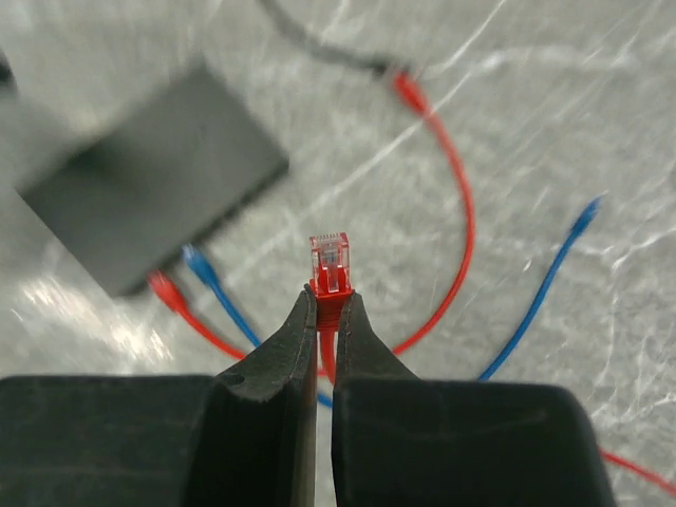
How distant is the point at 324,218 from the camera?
0.335 metres

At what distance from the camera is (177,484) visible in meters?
0.030

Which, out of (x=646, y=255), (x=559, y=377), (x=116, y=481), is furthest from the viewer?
(x=646, y=255)

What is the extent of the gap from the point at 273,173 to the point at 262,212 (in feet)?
0.114

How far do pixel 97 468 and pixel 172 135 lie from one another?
0.302 metres

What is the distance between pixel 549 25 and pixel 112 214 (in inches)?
16.19

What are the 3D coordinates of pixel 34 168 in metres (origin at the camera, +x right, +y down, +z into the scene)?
(-0.229, -0.061, 0.302)

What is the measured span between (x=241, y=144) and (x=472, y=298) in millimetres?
223

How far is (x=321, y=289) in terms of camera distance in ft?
0.443

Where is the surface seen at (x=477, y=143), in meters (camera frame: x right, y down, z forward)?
(0.116, -0.095, 0.363)

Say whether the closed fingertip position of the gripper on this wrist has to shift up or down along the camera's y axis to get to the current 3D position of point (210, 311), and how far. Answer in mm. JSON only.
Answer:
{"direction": "down", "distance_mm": 27}

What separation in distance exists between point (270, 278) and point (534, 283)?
8.91 inches

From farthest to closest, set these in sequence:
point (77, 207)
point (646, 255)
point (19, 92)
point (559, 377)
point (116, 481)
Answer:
point (646, 255) > point (559, 377) > point (19, 92) > point (77, 207) > point (116, 481)

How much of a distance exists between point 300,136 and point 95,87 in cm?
15.9

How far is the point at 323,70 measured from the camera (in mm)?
345

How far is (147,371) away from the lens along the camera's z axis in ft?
0.994

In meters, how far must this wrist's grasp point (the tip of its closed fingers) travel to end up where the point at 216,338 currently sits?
0.188

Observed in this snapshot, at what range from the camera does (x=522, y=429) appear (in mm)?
31

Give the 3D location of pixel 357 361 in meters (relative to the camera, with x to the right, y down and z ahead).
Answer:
(0.002, 0.022, 0.084)

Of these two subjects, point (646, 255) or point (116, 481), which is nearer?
point (116, 481)

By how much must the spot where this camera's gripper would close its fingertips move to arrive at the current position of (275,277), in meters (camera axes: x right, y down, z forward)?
(-0.050, 0.002, 0.175)

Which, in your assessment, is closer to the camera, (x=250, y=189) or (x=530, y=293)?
(x=250, y=189)

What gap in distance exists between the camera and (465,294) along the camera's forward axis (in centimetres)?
34.9

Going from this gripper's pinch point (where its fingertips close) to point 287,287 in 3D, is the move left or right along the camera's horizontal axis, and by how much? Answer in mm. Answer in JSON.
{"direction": "left", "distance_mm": 40}

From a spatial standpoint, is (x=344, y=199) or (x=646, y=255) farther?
(x=646, y=255)

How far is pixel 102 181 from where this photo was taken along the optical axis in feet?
0.936

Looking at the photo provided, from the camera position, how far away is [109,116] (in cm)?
31.4
